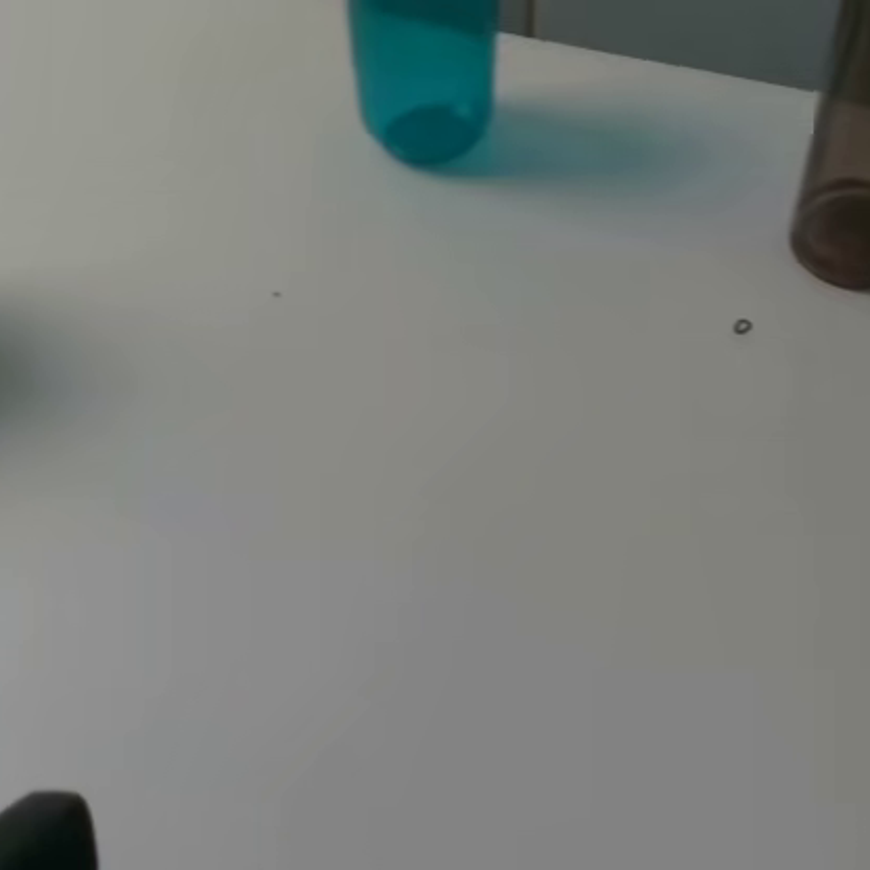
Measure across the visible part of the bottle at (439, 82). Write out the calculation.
Real size ~ 5.8 cm
Edges: (358, 82), (492, 82)
Apparent size = 492 - 358 = 134 px
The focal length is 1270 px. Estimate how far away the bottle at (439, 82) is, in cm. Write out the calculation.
Depth = focal length * real size / apparent size = 1270 * 5.8 / 134 = 55.0 cm
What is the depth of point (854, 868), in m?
0.379
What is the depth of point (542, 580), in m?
0.445
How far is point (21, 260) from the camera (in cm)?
55.2
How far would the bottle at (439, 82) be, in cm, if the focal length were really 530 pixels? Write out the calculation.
Depth = focal length * real size / apparent size = 530 * 5.8 / 134 = 22.9 cm
